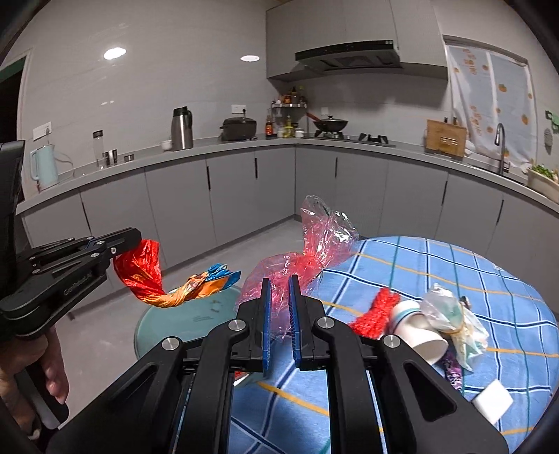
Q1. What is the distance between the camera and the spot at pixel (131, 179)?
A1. approx. 92.6 centimeters

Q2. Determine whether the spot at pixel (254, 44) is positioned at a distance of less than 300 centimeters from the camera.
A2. yes

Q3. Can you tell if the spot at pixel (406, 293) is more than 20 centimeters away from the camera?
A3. yes

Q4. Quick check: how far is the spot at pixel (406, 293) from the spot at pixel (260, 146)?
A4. approx. 143.7 centimeters

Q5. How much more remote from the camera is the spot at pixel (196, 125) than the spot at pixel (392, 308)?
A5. approx. 136.7 centimeters

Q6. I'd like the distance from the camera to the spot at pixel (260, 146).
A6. approx. 151.1 centimeters

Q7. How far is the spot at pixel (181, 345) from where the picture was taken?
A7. approx. 6.5 centimeters

